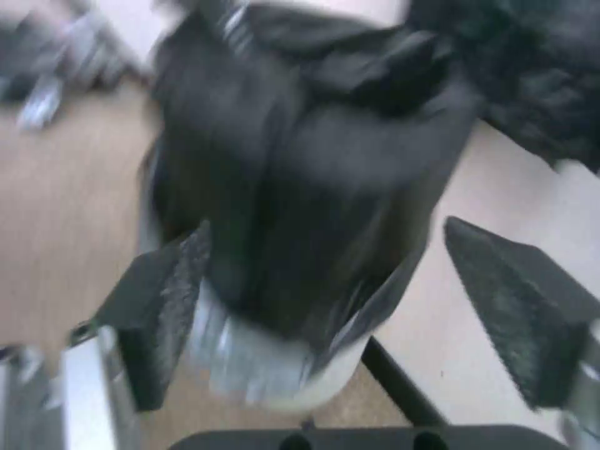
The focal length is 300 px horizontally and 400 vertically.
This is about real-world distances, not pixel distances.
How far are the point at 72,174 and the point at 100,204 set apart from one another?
11.0 centimetres

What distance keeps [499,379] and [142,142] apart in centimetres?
95.8

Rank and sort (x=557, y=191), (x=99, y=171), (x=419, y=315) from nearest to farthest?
(x=557, y=191), (x=419, y=315), (x=99, y=171)

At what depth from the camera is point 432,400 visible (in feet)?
1.825

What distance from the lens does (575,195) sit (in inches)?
14.62

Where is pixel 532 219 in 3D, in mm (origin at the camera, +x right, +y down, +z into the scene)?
(311, -7, 407)

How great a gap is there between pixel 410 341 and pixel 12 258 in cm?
71.8

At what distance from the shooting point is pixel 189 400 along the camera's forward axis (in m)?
0.475

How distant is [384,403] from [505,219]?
338 millimetres

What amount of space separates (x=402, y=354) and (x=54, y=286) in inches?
24.82

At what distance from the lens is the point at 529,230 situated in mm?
411

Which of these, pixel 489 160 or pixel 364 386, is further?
pixel 364 386

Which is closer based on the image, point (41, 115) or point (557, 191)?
point (557, 191)

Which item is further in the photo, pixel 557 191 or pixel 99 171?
pixel 99 171

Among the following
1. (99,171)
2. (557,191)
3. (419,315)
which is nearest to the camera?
(557,191)

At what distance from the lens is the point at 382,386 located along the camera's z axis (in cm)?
60.9

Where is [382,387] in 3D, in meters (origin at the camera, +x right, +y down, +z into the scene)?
(0.161, 0.243, 0.609)

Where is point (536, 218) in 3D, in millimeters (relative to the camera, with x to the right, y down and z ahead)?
(314, -7, 404)

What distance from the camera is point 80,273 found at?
0.552 m

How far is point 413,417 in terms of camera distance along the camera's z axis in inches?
22.68

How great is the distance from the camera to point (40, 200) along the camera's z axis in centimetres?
63.3

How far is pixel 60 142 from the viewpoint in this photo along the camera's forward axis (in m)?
0.769

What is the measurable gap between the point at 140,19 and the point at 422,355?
112.8 centimetres
